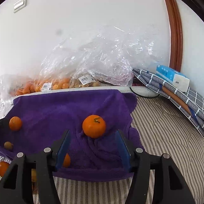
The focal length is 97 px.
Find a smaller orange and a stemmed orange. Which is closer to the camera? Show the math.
Smaller orange: at (67, 160), depth ≈ 12.0 cm
Stemmed orange: at (94, 126), depth ≈ 16.1 cm
Compare the depths: 12.0 < 16.1
Closer to the camera: smaller orange
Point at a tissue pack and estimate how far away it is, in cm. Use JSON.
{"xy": [173, 77], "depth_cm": 22.8}
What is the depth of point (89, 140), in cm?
16.9
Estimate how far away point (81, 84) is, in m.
0.313
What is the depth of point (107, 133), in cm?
18.0
